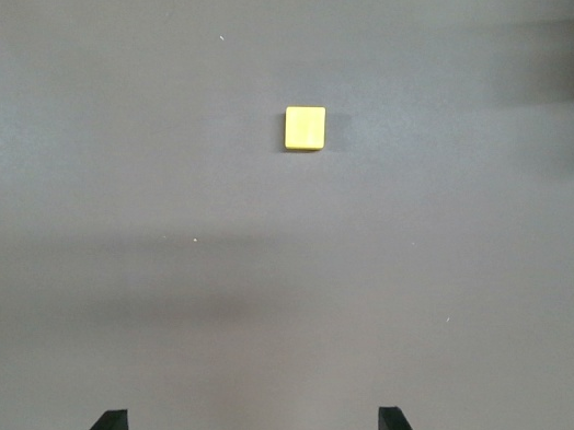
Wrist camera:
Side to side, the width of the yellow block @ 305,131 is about 5 centimetres.
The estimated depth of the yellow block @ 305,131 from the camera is 54 centimetres.
